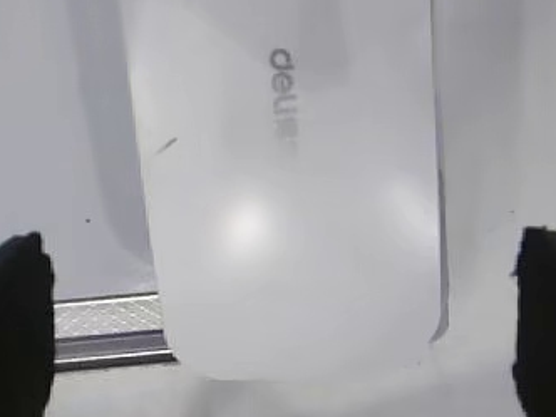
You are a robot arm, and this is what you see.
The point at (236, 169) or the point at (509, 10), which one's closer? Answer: point at (236, 169)
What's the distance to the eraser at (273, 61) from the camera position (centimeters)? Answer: 16.6
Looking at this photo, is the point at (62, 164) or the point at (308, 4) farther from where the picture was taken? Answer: point at (62, 164)
